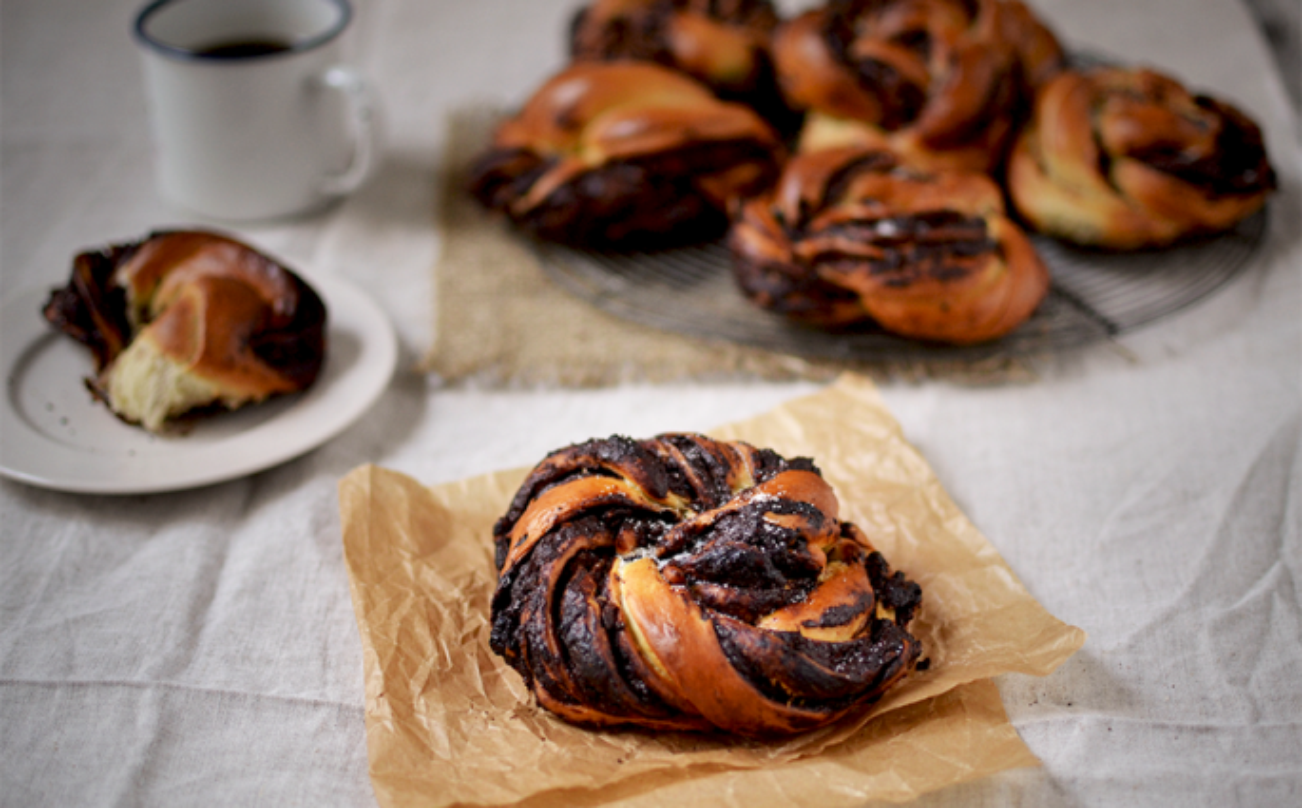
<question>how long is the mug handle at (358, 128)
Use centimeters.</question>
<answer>Looks like 5.4cm.</answer>
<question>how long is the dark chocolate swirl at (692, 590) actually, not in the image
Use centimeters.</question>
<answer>12.6cm or so.</answer>
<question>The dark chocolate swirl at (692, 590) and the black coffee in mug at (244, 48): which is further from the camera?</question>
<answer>My answer is the black coffee in mug.</answer>
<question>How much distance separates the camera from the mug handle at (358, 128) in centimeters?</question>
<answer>Roughly 70.1cm from the viewpoint.</answer>
